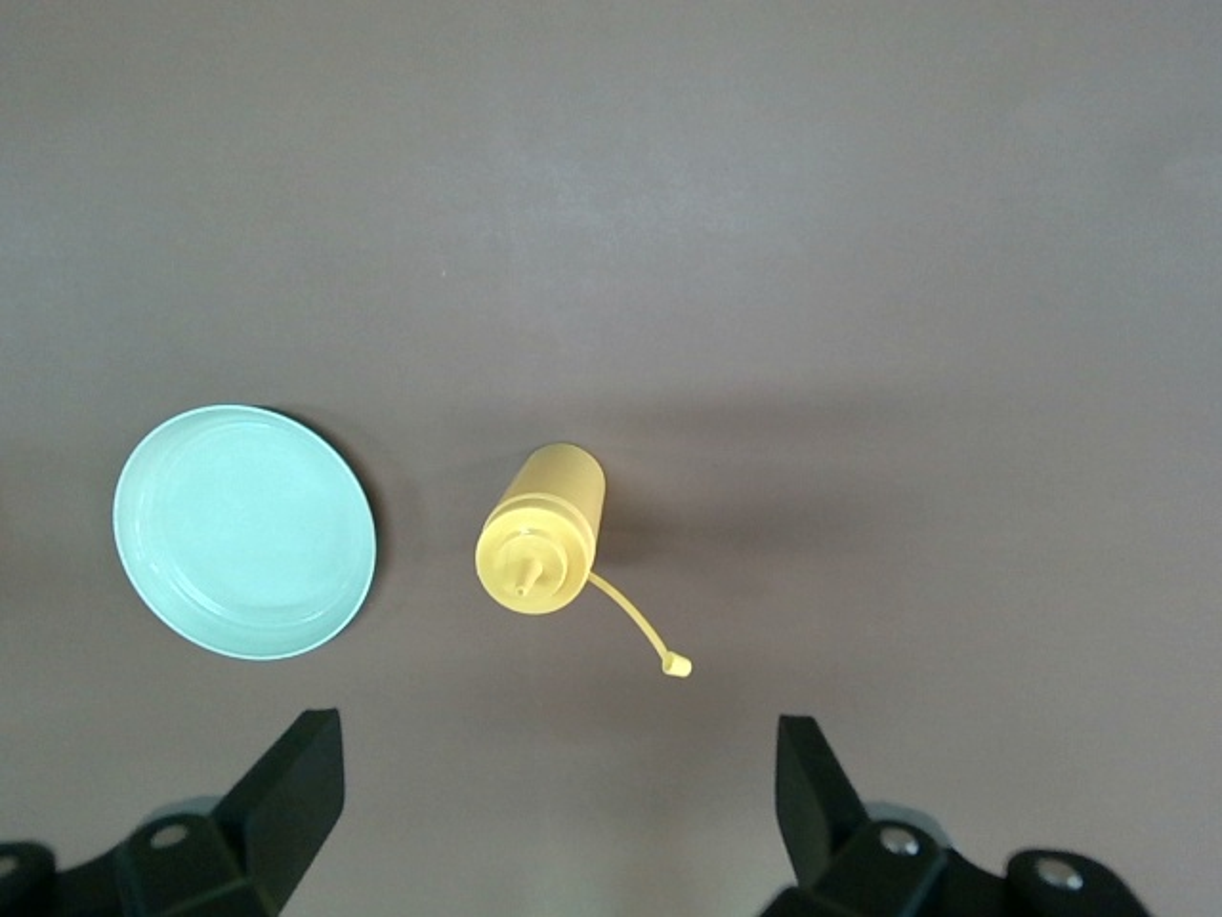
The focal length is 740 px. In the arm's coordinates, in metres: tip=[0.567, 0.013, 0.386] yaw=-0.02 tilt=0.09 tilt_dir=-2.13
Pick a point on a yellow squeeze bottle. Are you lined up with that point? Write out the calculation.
Yellow squeeze bottle: pixel (537, 545)
Spot straight below the gripper: (620, 441)
Gap right in the image ≈ -0.038 m
Gap up in the image ≈ -0.027 m
Image right, in the arm's axes = (cos(yaw), sin(yaw)) = (cos(-0.02), sin(-0.02)) = (1.000, -0.020)
Image up, in the arm's axes = (-sin(yaw), cos(yaw)) = (0.020, 1.000)
Move = gap right · image right + gap up · image up = -0.038 · (1.000, -0.020) + (-0.027) · (0.020, 1.000) = (-0.039, -0.026) m
New position = tip + move = (0.567, 0.013) + (-0.039, -0.026) = (0.528, -0.013) m
Length of the move = √((-0.039)² + (-0.026)²) = 0.047 m
Lined up (within 0.02 m)? 0.047 ≥ 0.02, so no
